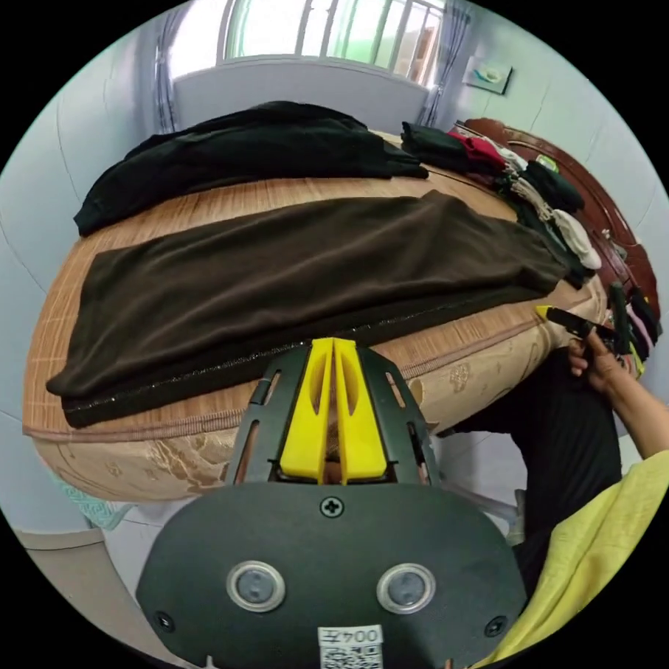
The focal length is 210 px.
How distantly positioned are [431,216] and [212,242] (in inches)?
18.59

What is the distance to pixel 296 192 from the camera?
0.465 m

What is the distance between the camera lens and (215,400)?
0.665 ft

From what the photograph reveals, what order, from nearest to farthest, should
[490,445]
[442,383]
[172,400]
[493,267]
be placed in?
[172,400] → [442,383] → [493,267] → [490,445]

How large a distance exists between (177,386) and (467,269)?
0.515m

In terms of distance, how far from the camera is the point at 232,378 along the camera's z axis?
0.214 meters

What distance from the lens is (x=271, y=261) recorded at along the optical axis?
30.3 cm

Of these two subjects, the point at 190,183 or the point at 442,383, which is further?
the point at 190,183

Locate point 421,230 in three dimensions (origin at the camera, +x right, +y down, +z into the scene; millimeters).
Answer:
(186, -223, 393)

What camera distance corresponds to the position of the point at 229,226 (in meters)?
0.333

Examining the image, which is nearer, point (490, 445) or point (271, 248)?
point (271, 248)

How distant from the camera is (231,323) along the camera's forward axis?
0.784 ft

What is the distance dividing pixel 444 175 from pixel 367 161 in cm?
61.6

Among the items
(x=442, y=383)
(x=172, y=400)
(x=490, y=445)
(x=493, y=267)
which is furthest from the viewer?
(x=490, y=445)

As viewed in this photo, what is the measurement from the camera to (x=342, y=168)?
21.62 inches

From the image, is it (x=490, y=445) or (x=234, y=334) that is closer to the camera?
(x=234, y=334)

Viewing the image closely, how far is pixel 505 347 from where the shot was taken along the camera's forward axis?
0.310m

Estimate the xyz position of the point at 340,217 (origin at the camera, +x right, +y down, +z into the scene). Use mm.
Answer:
(13, -232, 378)

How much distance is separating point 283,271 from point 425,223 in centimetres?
34.0

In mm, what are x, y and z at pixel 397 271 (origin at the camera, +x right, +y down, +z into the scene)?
(105, -104, 326)

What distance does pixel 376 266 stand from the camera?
32.5 cm

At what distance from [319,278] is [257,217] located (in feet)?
0.660

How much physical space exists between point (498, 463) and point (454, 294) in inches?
47.81
